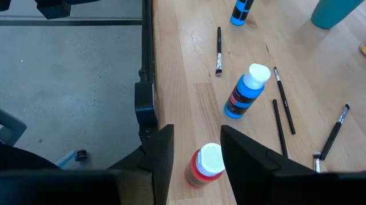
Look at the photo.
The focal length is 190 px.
Question: What is the forward (approach-axis) distance from the jaw tips to the red bottle located at [205, 165], in millimetres? Leave out the unit.
Answer: 35

Question: What would it take, sideways and vertically, for the arm to point at the red bottle located at [205, 165], in millimetres?
Answer: right: 10, down: 53

